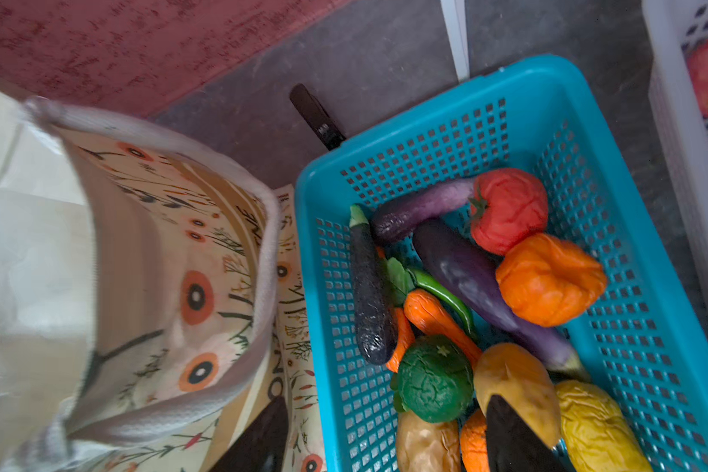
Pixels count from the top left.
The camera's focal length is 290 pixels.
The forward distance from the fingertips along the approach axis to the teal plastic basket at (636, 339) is 9.2 centimetres.
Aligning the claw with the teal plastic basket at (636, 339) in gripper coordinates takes 18.1 centimetres to the right and 5.8 centimetres down.
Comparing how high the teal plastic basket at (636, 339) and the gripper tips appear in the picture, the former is higher.
